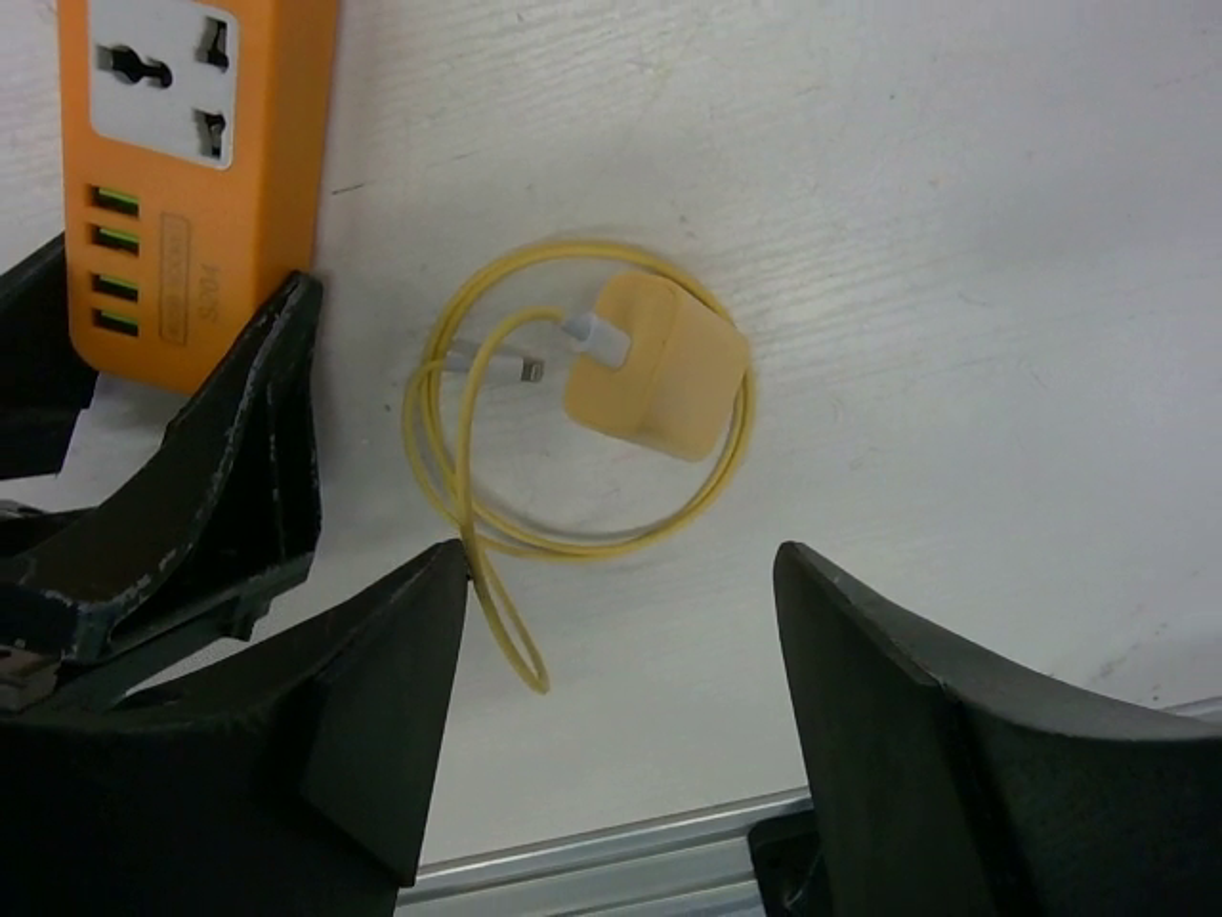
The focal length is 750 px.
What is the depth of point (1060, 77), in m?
0.21
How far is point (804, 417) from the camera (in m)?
0.25
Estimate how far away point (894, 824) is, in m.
0.09
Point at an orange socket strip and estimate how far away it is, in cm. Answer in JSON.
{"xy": [193, 100], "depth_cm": 17.1}
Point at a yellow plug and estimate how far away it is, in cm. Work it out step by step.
Position in the image: (663, 396)
Edges: (622, 438), (680, 287)
Apparent size = √((680 − 622)² + (438 − 287)²) = 162 px
Actual size ≈ 4.0 cm
Depth = focal length × actual size ÷ apparent size = 750 × 4.0 ÷ 162 = 18.5 cm
